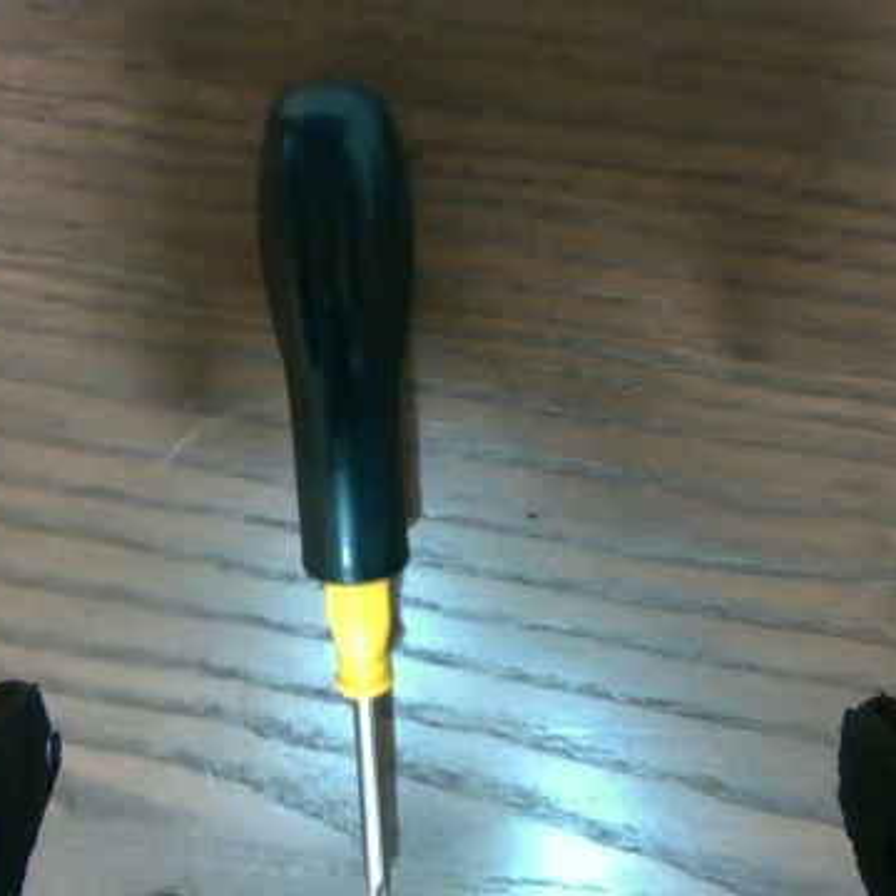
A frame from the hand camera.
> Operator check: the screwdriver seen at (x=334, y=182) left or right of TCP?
Left.
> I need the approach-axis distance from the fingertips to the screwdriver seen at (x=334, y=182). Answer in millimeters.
~47 mm.
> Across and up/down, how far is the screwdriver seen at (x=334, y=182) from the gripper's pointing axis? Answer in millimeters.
15 mm left, then 56 mm up.
